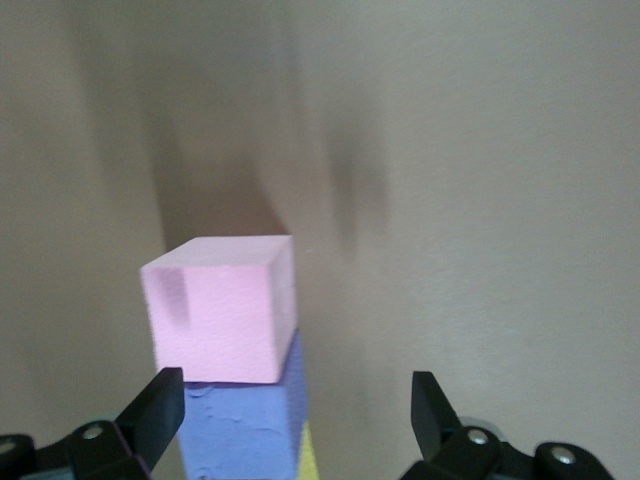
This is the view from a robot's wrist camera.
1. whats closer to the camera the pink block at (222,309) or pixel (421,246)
Of the two, the pink block at (222,309) and pixel (421,246), the one nearest the camera is the pink block at (222,309).
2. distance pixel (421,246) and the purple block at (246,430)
Going straight from pixel (421,246) to the purple block at (246,430) covers 13.9 centimetres.
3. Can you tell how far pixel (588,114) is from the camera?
Pixel (588,114) has a depth from the camera of 20.2 centimetres.
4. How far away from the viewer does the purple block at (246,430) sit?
The purple block at (246,430) appears at a camera distance of 20.0 centimetres.
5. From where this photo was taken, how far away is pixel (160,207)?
The range from the camera to pixel (160,207) is 23.4 centimetres.
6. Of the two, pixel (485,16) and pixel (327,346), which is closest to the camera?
Looking at pixel (485,16) and pixel (327,346), what sits nearer the lens is pixel (485,16).
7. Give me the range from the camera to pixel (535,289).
Pixel (535,289) sits 22.8 centimetres from the camera.
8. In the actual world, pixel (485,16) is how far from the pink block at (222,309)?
As the crow flies, pixel (485,16) to the pink block at (222,309) is 19.4 centimetres.
